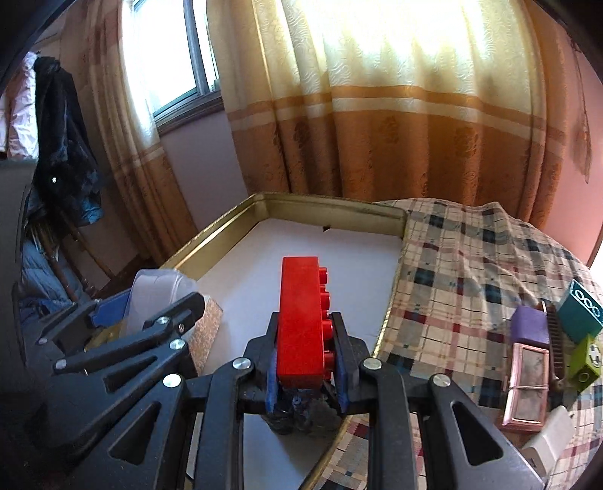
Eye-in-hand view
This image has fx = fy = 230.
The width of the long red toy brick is 0.9 inches.
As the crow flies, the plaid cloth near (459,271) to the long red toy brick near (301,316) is 8.0 inches.
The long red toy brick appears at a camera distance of 4.0 inches.
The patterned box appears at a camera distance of 6.5 inches.
